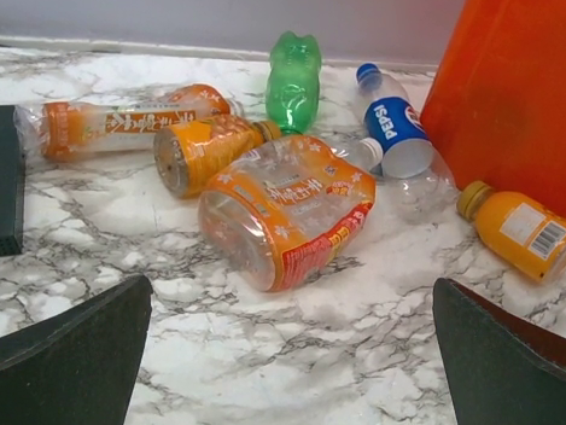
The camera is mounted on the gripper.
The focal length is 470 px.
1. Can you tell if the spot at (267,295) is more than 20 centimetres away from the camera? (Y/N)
Y
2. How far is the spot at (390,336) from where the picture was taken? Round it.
about 39 centimetres
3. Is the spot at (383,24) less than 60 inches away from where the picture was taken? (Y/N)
Y
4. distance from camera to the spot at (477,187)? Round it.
about 48 centimetres
